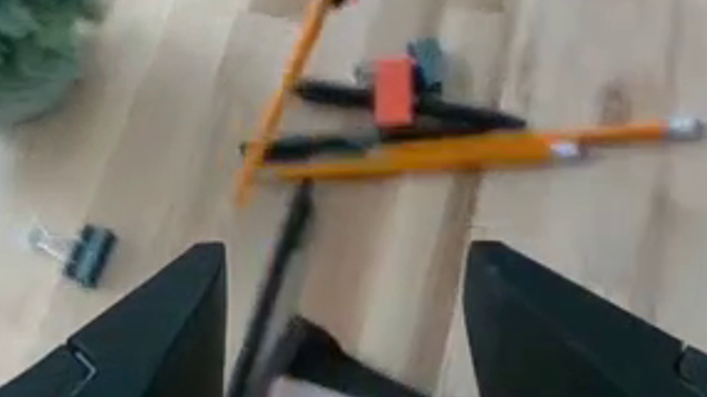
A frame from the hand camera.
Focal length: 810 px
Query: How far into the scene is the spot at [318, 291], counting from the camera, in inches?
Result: 17.4 in.
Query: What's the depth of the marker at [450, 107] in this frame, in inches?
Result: 18.6 in.
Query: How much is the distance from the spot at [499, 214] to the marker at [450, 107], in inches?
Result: 2.7 in.
